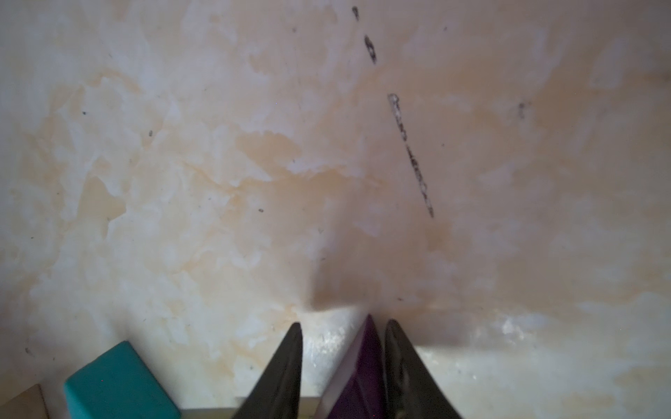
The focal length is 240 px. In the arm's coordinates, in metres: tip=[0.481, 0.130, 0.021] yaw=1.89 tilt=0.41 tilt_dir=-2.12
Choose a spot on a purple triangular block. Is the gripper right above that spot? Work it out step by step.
Purple triangular block: pixel (363, 369)
Going straight down, the gripper lands at: (343, 326)
Error right in the picture ≈ 0.012 m
Error up in the picture ≈ 0.002 m
Picture right, in the arm's axes = (cos(yaw), sin(yaw)) = (cos(1.89), sin(1.89)) = (-0.314, 0.949)
Picture up, in the arm's axes = (-sin(yaw), cos(yaw)) = (-0.949, -0.314)
Move = error right · picture right + error up · picture up = 0.012 · (-0.314, 0.949) + 0.002 · (-0.949, -0.314) = (-0.006, 0.011) m
New position = tip + move = (0.481, 0.130) + (-0.006, 0.011) = (0.475, 0.141) m
Distance to move = √((-0.006)² + 0.011²) = 0.013 m
Lined up (within 0.02 m)? 0.013 < 0.02, so yes
